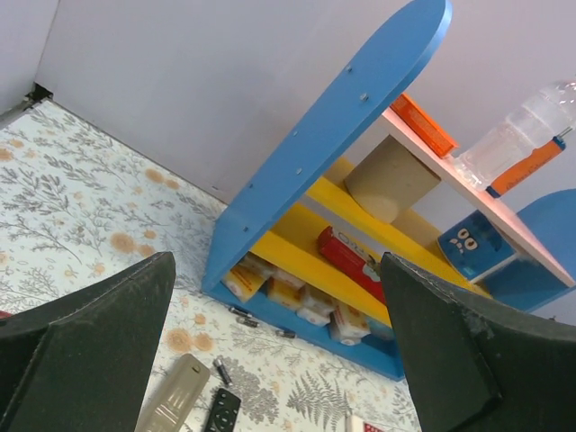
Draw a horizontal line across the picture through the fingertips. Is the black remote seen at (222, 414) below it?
Yes.
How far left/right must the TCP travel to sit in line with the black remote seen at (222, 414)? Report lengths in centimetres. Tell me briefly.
Maybe 7.7cm to the left.
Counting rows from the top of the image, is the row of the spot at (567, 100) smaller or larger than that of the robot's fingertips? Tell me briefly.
The row number is smaller for the spot at (567, 100).
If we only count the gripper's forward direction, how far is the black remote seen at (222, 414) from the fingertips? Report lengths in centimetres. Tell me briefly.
I'd say 1.7cm.
